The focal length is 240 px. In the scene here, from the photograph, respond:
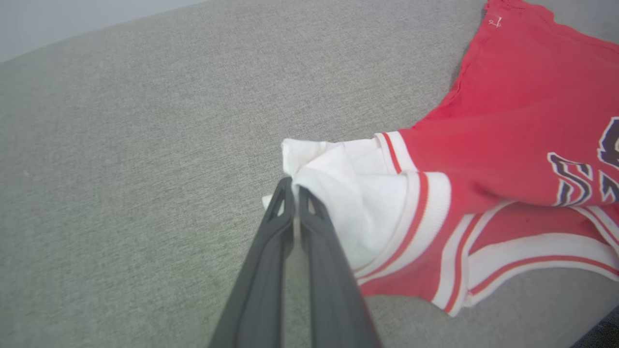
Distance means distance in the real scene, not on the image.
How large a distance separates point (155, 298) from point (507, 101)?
0.977ft

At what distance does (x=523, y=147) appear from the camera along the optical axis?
0.563ft

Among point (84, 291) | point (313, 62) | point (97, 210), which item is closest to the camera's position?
point (84, 291)

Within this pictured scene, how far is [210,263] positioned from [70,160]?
0.485 ft

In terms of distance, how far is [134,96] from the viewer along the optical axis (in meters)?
0.212

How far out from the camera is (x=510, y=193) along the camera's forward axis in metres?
0.145

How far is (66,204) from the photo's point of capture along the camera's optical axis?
0.518ft

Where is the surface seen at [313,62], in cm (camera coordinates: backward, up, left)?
(-22.7, 10.1, -0.3)

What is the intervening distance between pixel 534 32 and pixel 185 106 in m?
0.370

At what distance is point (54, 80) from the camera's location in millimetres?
240

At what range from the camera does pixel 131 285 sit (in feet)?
0.441

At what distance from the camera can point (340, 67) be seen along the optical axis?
0.729ft

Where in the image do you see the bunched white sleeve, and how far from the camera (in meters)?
[347, 194], 0.094 meters

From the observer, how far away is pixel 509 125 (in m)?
0.179

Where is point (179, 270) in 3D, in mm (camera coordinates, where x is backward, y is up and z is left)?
(-139, -62, 78)

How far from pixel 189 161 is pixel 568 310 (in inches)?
10.89

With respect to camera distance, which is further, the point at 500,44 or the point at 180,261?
the point at 500,44
